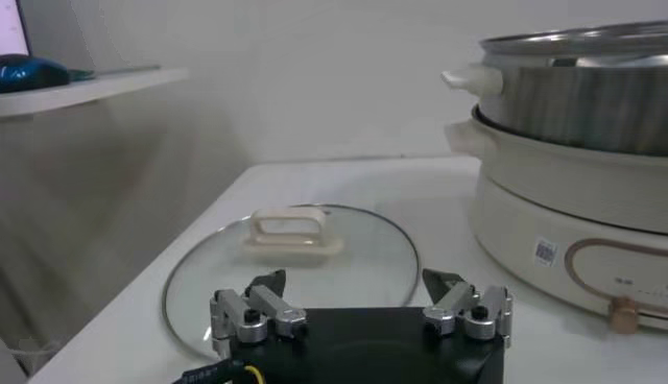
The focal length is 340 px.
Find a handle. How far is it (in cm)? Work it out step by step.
Pixel: (478, 79)
Opposite edges: (443, 80), (502, 80)
Apparent size = 502 - 443 = 59 px
Physical size ≈ 5.2 cm
Distance = focal length × physical size / apparent size = 340 × 5.2 / 59 = 30.0 cm
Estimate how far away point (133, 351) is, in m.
0.304
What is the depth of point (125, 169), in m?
0.775
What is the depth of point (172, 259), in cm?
43.4
